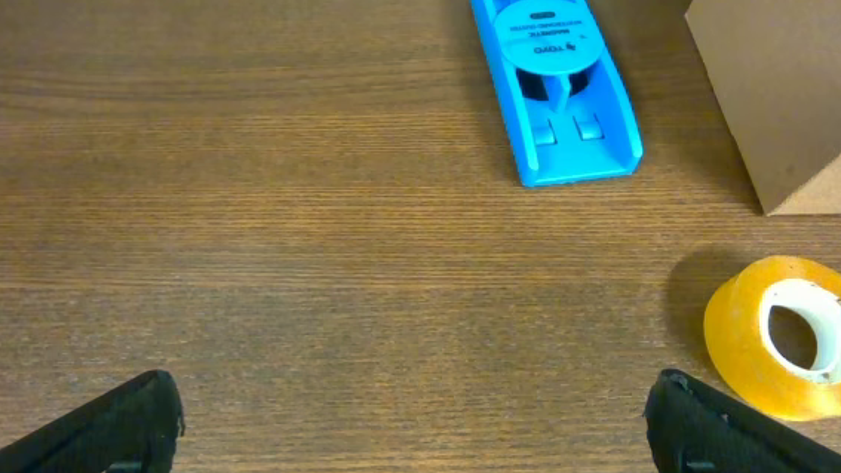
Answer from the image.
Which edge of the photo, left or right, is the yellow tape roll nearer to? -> Right
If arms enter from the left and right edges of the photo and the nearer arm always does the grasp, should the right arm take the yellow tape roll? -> Yes
